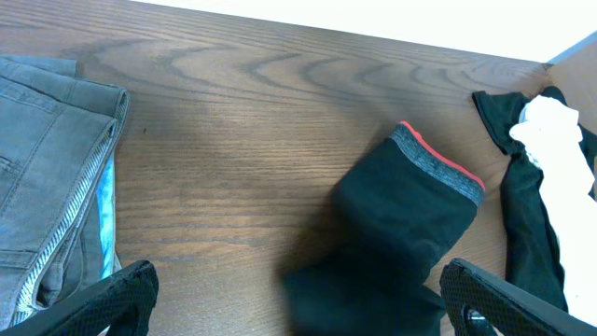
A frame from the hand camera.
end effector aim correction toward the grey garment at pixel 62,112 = Left by 19.9 centimeters, up by 0.4 centimeters
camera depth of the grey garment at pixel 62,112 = 25.1 centimeters
